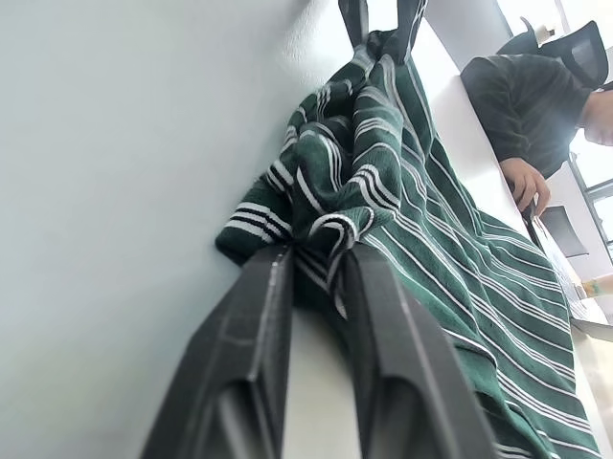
- What's the distance from my viewpoint to the point at (213,278)?
A) 84 mm
B) 41 mm
- A
- how much further is the point at (403,99) than the point at (228,200) from the cam
A) 52 mm
B) 96 mm
C) 28 mm
- B
- Check: the point at (545,424) nearer than 140 mm to camera?
A) No
B) Yes
- A
- Ranking the point at (434,261) and the point at (421,152) by distance from the camera, which comes out farther?
A) the point at (434,261)
B) the point at (421,152)
- B
